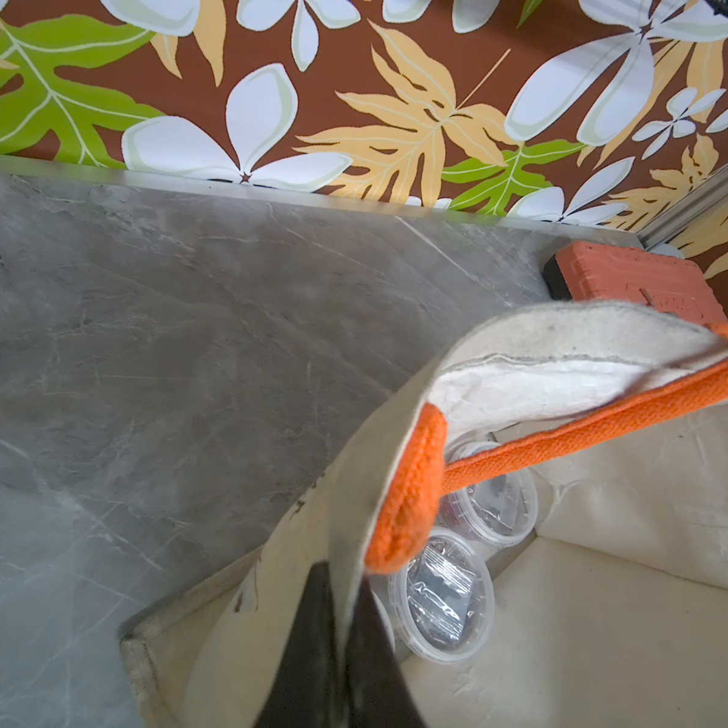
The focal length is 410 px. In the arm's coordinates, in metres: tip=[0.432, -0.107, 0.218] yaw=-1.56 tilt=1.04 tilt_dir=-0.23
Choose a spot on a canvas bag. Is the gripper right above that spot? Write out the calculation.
Canvas bag: pixel (710, 589)
Going straight down, the gripper lands at: (219, 605)
Offset right in the image ≈ 0.273 m
Offset up in the image ≈ 0.006 m
Image right, in the arm's axes = (cos(yaw), sin(yaw)) = (cos(-1.56), sin(-1.56)) = (0.011, -1.000)
Image up, in the arm's axes = (-sin(yaw), cos(yaw)) = (1.000, 0.011)
Move = offset right × image right + offset up × image up = 0.273 × (0.011, -1.000) + 0.006 × (1.000, 0.011) = (0.009, -0.273) m
Target = tip + move = (0.432, -0.107) + (0.009, -0.273) = (0.441, -0.380) m
Length of the move = √(0.009² + (-0.273)²) = 0.273 m
Lined up (within 0.02 m)? 0.273 ≥ 0.02, so no
